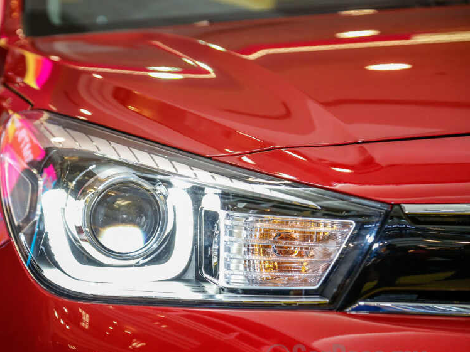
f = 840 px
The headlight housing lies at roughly 98 centimeters from the camera.
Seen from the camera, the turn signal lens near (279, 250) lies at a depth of 97 centimeters.
